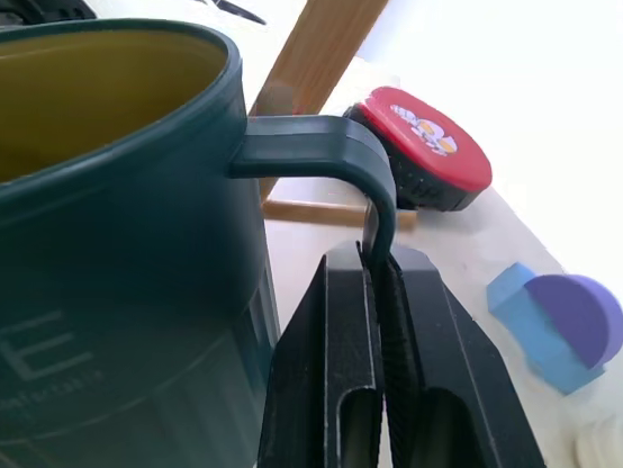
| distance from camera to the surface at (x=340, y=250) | 85 mm |
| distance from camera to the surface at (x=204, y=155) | 64 mm |
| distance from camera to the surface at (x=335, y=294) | 71 mm |
